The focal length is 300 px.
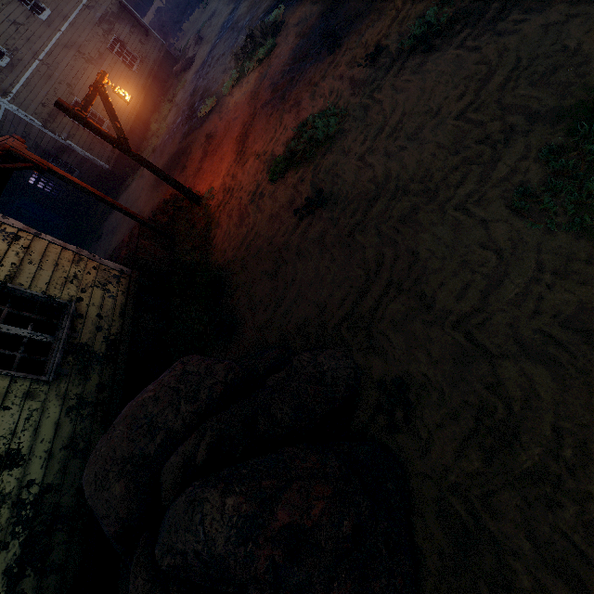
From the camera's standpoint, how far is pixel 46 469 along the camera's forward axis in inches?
146

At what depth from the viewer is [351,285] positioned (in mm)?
3887

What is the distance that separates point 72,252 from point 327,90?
598 centimetres

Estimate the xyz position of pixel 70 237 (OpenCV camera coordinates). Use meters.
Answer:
(-12.64, -3.34, 16.55)

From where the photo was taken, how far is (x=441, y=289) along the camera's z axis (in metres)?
3.12

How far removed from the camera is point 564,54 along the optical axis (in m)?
3.26

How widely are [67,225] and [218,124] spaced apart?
41.4ft

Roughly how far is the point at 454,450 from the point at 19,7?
22914mm

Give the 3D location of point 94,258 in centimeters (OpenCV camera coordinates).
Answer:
(-403, -77, 590)

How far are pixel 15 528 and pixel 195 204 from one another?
24.0 ft

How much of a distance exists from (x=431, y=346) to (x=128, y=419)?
313cm

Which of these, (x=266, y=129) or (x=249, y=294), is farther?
(x=266, y=129)

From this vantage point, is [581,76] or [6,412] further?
[6,412]

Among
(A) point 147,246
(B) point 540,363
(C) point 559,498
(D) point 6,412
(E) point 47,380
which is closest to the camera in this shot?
(C) point 559,498

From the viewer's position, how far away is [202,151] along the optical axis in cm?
982

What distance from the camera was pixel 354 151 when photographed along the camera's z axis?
488 cm

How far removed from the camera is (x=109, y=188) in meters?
16.3

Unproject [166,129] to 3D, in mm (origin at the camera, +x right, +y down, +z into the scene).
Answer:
(-6408, -8232, 14594)

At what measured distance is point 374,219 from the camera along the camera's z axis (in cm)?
406

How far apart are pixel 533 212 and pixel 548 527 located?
2.60 metres

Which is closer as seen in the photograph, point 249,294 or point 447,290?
point 447,290

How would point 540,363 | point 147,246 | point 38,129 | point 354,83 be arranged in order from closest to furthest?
point 540,363
point 354,83
point 147,246
point 38,129

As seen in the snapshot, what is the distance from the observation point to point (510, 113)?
3.40 metres
